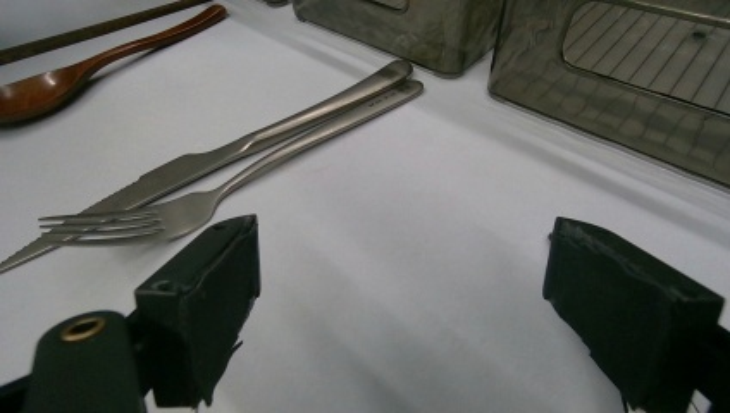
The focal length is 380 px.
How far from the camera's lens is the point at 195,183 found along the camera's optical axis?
0.184 metres

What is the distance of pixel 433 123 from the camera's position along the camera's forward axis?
0.652 feet

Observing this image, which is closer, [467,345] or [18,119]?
[467,345]

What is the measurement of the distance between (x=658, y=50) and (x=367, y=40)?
17.8 cm

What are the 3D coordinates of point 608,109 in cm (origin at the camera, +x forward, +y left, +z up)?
(17.3, -11.3, 4.5)

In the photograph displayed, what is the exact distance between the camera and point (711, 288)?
131 mm

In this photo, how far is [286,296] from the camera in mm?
142

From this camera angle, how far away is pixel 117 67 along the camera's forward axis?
264 millimetres

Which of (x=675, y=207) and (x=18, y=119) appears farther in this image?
(x=18, y=119)

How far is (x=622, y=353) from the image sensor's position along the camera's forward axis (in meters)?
0.071

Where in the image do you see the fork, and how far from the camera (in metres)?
[173,210], 0.169 metres

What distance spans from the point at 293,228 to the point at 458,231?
7.0cm

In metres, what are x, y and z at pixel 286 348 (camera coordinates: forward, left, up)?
(0.130, 0.027, -0.049)

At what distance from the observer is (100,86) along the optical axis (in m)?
0.251

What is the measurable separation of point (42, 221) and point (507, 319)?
0.685 ft

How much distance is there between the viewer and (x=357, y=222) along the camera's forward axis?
6.36 inches

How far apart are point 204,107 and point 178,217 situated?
87 millimetres

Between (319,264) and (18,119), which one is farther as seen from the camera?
(18,119)
